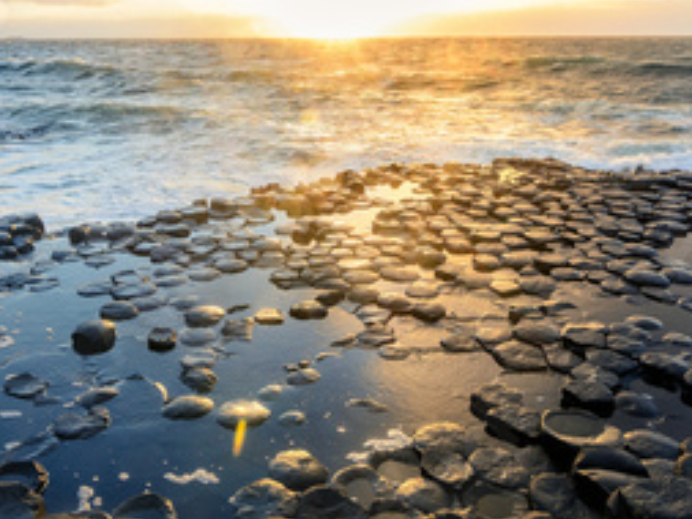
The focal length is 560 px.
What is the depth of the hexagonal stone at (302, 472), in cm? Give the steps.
Edges: (268, 470), (328, 471)
Actual size ≈ 36.1 cm
Size in pixels = √((328 - 268)² + (471 - 470)²) = 60 px
Distance from the camera = focal length · actual size / size in pixels = 560 · 36.1 / 60 = 336.9 cm
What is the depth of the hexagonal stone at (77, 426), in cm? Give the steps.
Edges: (51, 427), (110, 421)
Actual size ≈ 41.2 cm
Size in pixels = √((110 - 51)² + (427 - 421)²) = 59 px
Distance from the camera = focal length · actual size / size in pixels = 560 · 41.2 / 59 = 391.1 cm
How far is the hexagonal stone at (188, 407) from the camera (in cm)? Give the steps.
Edges: (162, 408), (214, 407)
Actual size ≈ 37.3 cm
Size in pixels = √((214 - 162)² + (408 - 407)²) = 52 px
Distance from the camera = focal length · actual size / size in pixels = 560 · 37.3 / 52 = 401.7 cm
